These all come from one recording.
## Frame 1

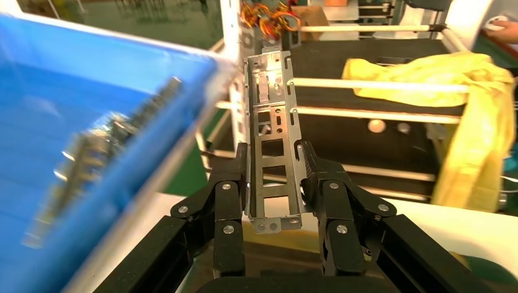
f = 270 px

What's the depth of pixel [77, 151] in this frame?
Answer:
25.1 cm
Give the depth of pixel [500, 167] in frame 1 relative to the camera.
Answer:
104.0 cm
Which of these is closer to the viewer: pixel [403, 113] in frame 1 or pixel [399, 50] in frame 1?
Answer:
pixel [403, 113] in frame 1
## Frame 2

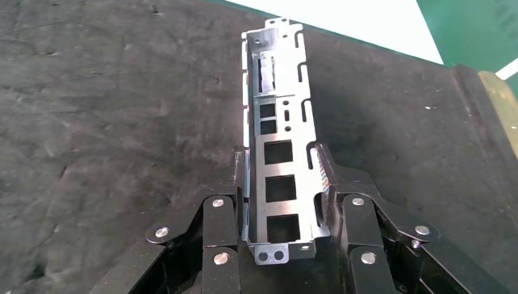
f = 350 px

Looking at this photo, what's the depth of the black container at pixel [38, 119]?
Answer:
15.0 cm
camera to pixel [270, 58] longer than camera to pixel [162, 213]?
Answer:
yes
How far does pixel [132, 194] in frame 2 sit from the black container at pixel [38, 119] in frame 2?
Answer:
5.1 cm
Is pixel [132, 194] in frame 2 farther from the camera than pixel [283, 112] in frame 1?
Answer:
no
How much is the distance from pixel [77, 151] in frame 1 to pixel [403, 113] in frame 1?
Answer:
107.5 cm
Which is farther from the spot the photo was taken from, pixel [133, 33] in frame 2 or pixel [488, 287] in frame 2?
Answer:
pixel [133, 33] in frame 2
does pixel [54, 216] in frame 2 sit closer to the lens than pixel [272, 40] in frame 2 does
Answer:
yes
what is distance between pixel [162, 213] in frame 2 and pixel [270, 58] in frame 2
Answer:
10.8 cm
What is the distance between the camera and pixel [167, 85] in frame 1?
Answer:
35.1 cm
